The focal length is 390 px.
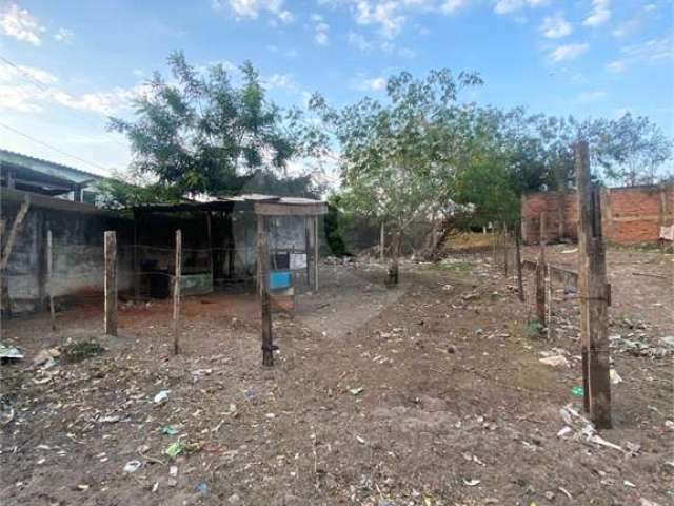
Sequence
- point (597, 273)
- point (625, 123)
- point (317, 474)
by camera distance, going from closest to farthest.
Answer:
1. point (317, 474)
2. point (597, 273)
3. point (625, 123)

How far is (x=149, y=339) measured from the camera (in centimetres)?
519

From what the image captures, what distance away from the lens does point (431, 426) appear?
291 centimetres

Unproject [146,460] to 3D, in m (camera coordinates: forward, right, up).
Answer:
(2.62, -1.28, -1.40)

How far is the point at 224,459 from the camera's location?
2.59 m

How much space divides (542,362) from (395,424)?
2.14 metres

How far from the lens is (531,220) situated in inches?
628

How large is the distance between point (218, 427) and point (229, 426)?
8 centimetres

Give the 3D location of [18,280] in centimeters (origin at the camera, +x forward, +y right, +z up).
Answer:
(649, -533, -47)

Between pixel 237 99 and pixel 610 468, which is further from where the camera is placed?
pixel 237 99

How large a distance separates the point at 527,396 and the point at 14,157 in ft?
49.6

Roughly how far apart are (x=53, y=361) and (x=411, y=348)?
4.08m

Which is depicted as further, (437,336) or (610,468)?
(437,336)

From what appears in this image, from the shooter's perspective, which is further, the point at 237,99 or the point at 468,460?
the point at 237,99

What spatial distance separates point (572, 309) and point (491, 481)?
5.03 m

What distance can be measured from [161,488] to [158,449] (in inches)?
18.5

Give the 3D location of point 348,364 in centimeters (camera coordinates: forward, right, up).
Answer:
(429, 12, -123)

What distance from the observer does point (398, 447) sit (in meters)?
2.65

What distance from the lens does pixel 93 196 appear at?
1425 centimetres

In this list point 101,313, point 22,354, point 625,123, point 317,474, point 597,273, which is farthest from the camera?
point 625,123

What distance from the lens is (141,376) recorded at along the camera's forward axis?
3.91m

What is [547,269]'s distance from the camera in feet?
19.2

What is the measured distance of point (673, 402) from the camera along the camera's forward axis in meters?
3.32
